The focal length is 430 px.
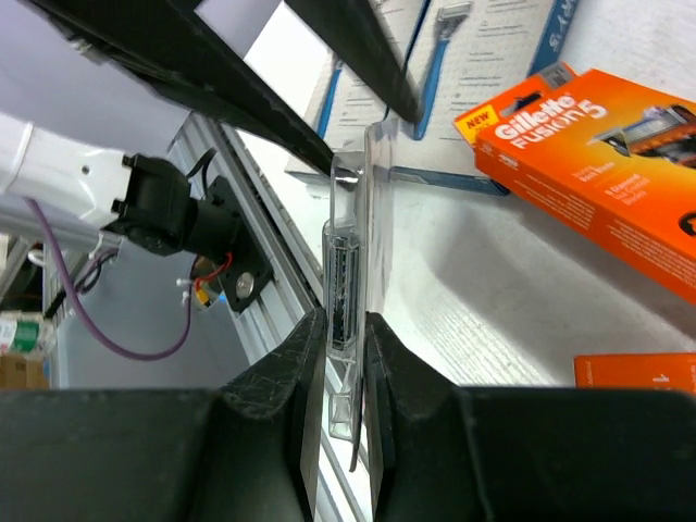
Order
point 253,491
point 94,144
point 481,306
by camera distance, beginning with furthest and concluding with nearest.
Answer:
point 94,144 → point 481,306 → point 253,491

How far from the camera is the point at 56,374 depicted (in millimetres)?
812

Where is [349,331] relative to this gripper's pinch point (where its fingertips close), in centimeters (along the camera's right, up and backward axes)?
(0.4, -0.5, 0.8)

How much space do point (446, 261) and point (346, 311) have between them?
0.667ft

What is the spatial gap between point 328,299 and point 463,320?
0.622ft

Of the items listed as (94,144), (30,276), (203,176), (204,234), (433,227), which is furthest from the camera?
(30,276)

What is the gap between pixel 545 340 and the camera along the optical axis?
0.878 feet

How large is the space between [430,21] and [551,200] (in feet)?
0.717

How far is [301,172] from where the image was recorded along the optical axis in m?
0.420

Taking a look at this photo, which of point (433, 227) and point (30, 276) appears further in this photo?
point (30, 276)

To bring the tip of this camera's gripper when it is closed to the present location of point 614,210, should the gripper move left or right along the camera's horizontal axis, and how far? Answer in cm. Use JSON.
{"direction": "right", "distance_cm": 12.8}

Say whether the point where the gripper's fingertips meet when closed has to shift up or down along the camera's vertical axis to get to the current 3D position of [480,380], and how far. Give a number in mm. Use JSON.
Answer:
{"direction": "down", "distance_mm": 62}

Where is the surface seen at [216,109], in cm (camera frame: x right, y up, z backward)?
(-3.8, 4.4, -12.6)

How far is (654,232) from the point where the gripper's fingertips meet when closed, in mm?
145

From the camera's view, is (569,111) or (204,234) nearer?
(569,111)

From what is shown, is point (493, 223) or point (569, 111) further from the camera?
point (493, 223)

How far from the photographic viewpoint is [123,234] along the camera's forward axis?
41.9 centimetres

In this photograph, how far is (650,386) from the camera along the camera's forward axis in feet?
0.621

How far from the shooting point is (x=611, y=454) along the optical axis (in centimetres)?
3.0

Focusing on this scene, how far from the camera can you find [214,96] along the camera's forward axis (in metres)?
0.111

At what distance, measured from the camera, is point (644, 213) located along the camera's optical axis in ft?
0.630

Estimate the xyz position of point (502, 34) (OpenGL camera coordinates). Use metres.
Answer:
(0.114, 0.163, -0.307)

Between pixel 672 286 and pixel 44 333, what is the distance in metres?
1.033

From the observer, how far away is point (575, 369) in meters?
0.211

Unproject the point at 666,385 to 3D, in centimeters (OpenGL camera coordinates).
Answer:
(14.1, -5.5, -18.6)

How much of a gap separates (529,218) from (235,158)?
1.343ft

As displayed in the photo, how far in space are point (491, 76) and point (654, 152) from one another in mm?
128
